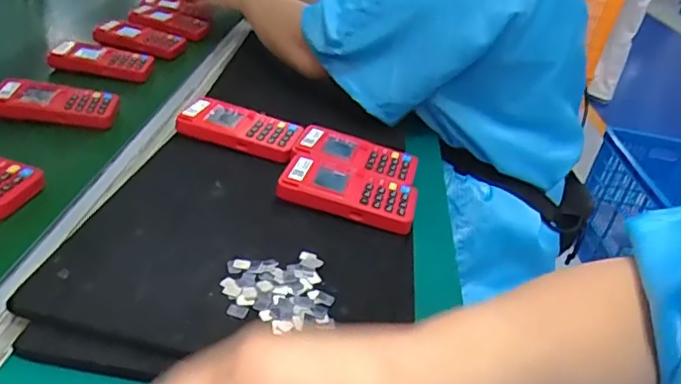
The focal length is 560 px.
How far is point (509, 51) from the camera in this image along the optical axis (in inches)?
23.30

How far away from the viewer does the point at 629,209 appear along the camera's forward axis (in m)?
1.652

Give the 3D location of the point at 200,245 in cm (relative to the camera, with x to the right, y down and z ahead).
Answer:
(-10.6, 4.1, 42.3)

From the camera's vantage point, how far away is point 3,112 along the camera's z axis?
558 millimetres

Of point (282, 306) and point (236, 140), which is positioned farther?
point (236, 140)

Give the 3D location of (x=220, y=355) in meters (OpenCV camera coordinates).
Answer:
(-0.044, 0.059, 0.202)

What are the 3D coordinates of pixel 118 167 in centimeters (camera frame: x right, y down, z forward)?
(-20.4, -2.2, 51.4)

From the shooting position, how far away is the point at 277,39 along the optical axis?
2.304ft

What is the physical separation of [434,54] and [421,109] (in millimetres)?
83

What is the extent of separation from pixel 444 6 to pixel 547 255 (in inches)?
14.08

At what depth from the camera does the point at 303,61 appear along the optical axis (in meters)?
0.680

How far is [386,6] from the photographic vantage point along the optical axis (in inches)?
23.53

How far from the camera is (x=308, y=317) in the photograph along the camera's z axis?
0.382 meters

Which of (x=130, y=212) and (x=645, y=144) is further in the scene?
(x=645, y=144)

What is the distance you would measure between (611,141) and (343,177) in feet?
4.467

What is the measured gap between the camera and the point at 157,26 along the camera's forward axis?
80.0 cm

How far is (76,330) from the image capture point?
348 millimetres

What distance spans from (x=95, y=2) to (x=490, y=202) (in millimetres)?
1106

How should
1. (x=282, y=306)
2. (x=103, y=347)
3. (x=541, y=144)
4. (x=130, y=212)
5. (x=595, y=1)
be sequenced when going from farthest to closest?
(x=595, y=1) > (x=541, y=144) > (x=130, y=212) > (x=282, y=306) > (x=103, y=347)

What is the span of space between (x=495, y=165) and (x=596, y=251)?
1.092 metres

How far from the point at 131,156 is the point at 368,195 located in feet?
0.757

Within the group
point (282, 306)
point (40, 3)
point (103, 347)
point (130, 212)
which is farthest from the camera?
point (40, 3)

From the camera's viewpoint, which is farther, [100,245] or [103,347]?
[100,245]
